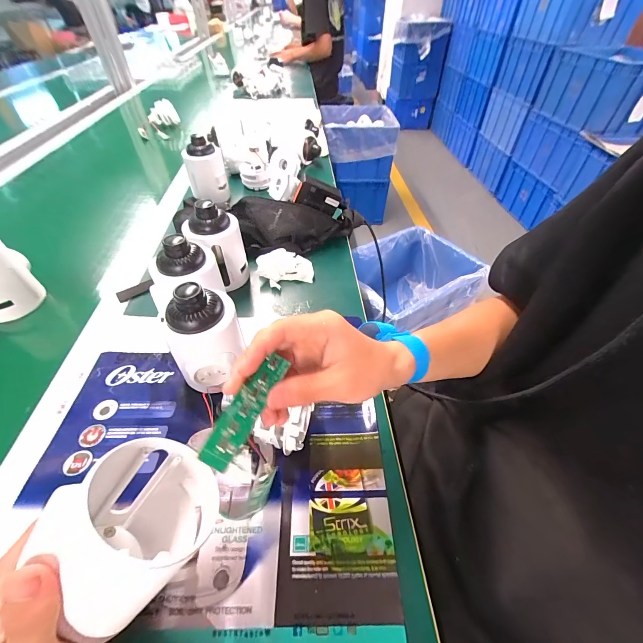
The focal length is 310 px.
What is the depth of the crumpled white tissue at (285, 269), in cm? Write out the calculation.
Endpoints: (256, 271), (314, 271)
Actual size ≈ 9.3 cm
Size in pixels = 314 − 256 = 58 px
Distance from the camera = focal length × actual size ÷ size in pixels = 310 × 9.3 ÷ 58 = 49.7 cm
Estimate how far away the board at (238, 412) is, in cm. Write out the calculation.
Endpoints: (277, 354), (211, 468)
Actual size ≈ 8.8 cm
Size in pixels = √((277 − 211)² + (468 − 354)²) = 132 px
Distance from the camera = focal length × actual size ÷ size in pixels = 310 × 8.8 ÷ 132 = 20.7 cm
